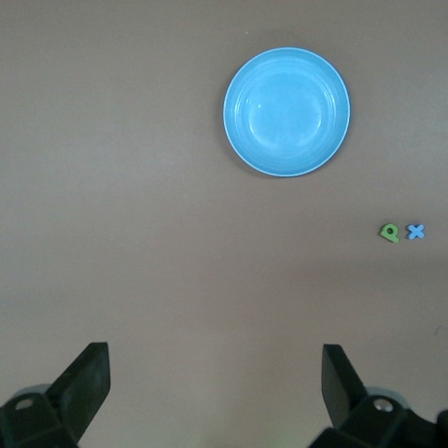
- Is the blue plate more than 0.094 metres wide, edge to edge?
= Yep.
